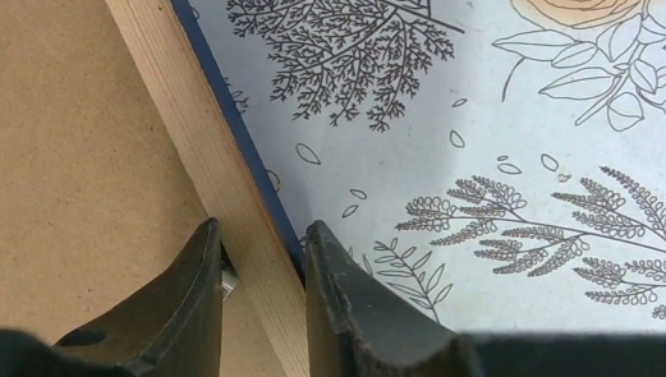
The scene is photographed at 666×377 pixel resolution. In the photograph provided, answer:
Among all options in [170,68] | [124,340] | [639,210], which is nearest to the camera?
[124,340]

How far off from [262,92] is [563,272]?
96 mm

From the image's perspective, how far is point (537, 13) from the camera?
143mm

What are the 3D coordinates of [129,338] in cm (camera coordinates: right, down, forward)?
(-2.7, 2.0, 7.1)

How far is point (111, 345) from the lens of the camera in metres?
0.067

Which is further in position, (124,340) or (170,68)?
(170,68)

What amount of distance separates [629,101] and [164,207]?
0.125 meters

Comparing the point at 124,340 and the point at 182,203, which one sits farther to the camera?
the point at 182,203

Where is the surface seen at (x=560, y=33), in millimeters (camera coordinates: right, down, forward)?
(57, -39, 144)

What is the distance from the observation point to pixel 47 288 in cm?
15.6

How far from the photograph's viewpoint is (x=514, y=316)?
16.3 centimetres

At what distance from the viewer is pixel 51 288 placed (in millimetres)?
156

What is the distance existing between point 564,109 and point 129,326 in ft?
0.397

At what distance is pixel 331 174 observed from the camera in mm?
154

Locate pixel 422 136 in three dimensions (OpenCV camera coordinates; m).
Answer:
(0.023, -0.014, 0.151)

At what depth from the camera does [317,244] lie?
4.83 inches

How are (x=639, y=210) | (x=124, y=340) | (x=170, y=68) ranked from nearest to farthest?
(x=124, y=340) → (x=170, y=68) → (x=639, y=210)

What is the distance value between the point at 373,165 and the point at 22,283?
10.9 centimetres

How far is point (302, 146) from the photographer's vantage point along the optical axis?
0.152 metres

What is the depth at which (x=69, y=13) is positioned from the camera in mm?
138

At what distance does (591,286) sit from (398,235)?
0.177ft

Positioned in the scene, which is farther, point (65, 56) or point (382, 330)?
point (65, 56)
